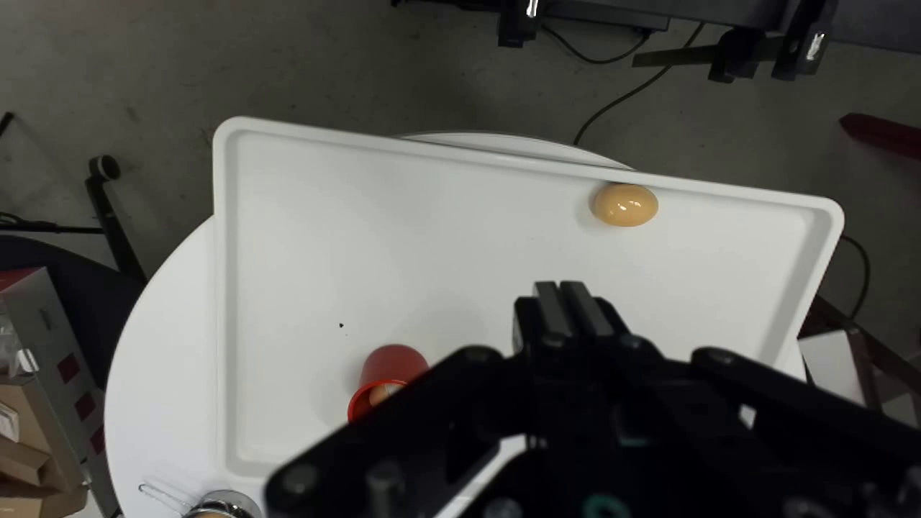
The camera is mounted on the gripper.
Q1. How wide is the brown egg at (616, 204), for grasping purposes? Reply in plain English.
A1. The brown egg at (616, 204) has a width of 44mm.

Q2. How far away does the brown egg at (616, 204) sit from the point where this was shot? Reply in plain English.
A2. Along the camera's viewing axis, the brown egg at (616, 204) is 549mm out.

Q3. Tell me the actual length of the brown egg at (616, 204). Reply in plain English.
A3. The object referred to as the brown egg at (616, 204) is roughly 65mm long.

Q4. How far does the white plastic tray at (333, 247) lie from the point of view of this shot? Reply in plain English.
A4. The white plastic tray at (333, 247) appears at a camera distance of 601mm.

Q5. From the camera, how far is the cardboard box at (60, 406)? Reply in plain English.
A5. The camera's distance to the cardboard box at (60, 406) comes out to 862mm.

